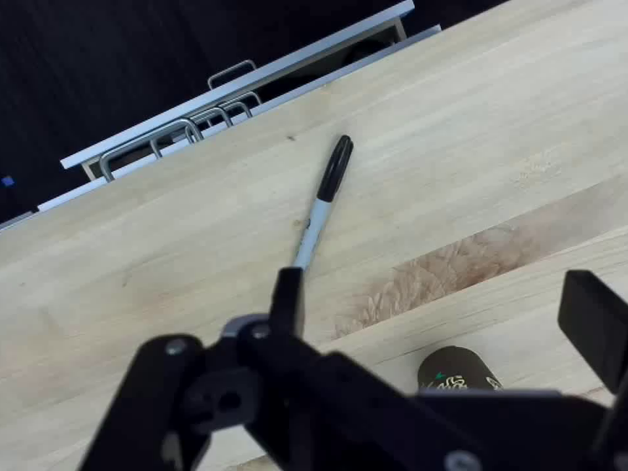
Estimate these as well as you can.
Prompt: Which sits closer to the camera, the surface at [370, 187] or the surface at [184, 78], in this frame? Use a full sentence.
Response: Checking the surface at [370, 187] against the surface at [184, 78], the one with less depth is the surface at [370, 187].

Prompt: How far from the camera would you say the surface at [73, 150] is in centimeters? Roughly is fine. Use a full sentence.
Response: The surface at [73, 150] appears at a camera distance of 125 centimetres.

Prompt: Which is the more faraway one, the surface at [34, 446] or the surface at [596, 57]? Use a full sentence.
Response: Comparing the surface at [34, 446] with the surface at [596, 57], the object at greater depth is the surface at [34, 446].

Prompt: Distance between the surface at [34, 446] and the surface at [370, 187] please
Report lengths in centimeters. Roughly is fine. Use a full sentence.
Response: The 3D distance between the surface at [34, 446] and the surface at [370, 187] comes to 39 centimetres.

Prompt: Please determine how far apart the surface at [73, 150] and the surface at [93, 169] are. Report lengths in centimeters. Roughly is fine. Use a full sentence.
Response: The distance of the surface at [73, 150] from the surface at [93, 169] is about 23 centimetres.

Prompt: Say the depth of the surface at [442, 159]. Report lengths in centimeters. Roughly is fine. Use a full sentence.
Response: Relative to the camera, the surface at [442, 159] sits at a depth of 36 centimetres.

